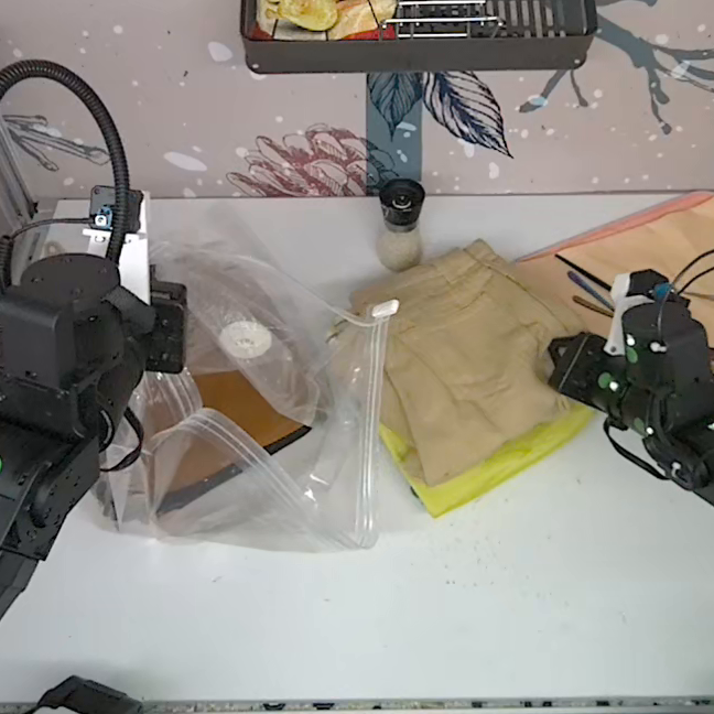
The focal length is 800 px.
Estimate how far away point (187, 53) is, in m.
1.100
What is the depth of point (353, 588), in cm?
86.5
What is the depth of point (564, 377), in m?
0.774
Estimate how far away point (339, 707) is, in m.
0.807
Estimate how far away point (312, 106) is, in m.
1.178
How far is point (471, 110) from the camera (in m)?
1.198
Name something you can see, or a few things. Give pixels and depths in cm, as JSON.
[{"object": "black lid pepper grinder", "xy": [401, 197], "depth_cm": 107.8}]
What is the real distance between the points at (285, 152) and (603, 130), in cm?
48.6
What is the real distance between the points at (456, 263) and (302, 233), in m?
0.291
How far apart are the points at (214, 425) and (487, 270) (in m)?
0.419
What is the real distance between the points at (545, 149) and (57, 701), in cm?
96.0
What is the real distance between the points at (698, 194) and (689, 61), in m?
0.208
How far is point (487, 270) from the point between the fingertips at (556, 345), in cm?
13.9
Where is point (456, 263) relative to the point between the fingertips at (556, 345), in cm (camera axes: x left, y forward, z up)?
9.6, 12.6, 9.0
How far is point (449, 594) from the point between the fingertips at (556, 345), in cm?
29.3
